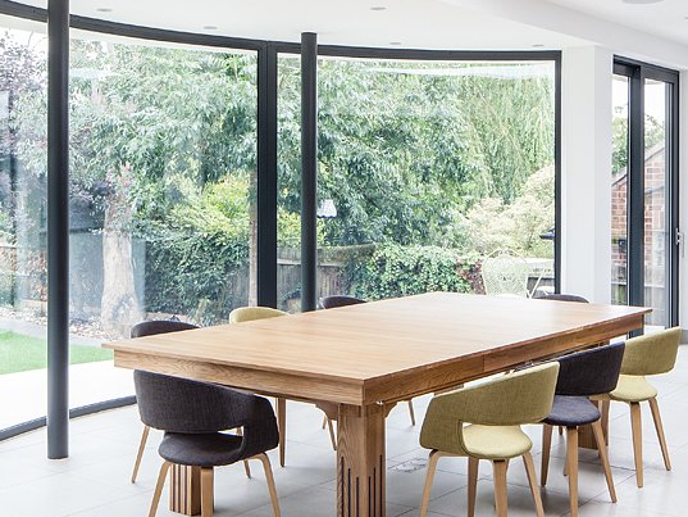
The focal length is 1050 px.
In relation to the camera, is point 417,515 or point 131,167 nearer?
point 417,515

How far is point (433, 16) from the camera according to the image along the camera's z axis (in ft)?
21.6

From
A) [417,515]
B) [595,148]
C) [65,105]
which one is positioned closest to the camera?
[417,515]

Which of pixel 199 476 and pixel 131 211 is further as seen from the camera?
pixel 131 211

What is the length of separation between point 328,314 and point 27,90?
215cm

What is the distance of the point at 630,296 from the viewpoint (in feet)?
30.2

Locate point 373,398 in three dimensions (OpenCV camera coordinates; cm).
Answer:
(11, 50, 379)

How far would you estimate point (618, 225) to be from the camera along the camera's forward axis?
9.04 meters

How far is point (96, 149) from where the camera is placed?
6575 mm

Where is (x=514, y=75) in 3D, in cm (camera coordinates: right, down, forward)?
(142, -153, 869)

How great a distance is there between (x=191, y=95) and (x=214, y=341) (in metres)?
2.86

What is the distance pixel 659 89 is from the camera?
375 inches

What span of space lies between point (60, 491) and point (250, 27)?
3.32m

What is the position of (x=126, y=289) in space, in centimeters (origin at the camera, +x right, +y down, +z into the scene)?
(-140, 20, 685)

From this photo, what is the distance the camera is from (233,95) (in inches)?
290

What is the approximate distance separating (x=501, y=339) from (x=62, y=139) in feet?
8.44

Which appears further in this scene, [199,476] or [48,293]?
[48,293]

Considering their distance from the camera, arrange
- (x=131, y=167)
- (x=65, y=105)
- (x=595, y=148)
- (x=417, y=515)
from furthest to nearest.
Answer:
(x=595, y=148) > (x=131, y=167) > (x=65, y=105) > (x=417, y=515)

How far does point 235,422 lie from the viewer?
4032mm

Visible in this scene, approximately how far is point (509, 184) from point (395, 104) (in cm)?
125

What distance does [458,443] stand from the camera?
410 cm

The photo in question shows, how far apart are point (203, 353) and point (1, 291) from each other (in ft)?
6.65

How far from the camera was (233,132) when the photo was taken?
7372mm
